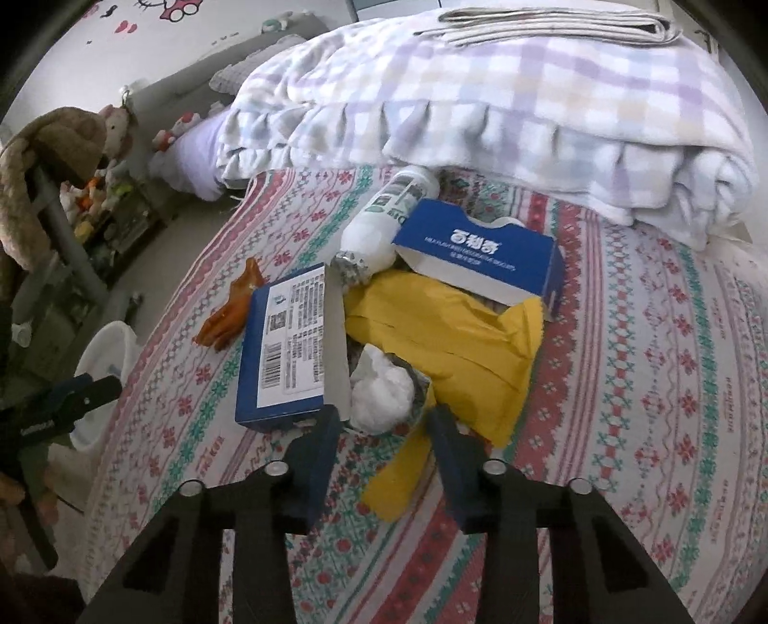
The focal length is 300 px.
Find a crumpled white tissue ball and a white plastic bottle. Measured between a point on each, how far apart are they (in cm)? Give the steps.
Crumpled white tissue ball: pixel (382, 394), depth ≈ 12.3 cm
White plastic bottle: pixel (379, 231), depth ≈ 16.7 cm
Gap across the image ≈ 8.7 cm
Depth gap = 16.7 - 12.3 = 4.4 cm
Distance = √(gap across the image² + depth gap²) = √(8.7² + 4.4²) = 9.7 cm
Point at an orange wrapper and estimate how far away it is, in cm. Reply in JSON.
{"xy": [231, 312], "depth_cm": 18.7}
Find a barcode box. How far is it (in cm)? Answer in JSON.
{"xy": [288, 346], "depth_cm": 14.4}
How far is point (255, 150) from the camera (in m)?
0.336
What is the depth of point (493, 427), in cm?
12.0
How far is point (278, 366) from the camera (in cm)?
14.0
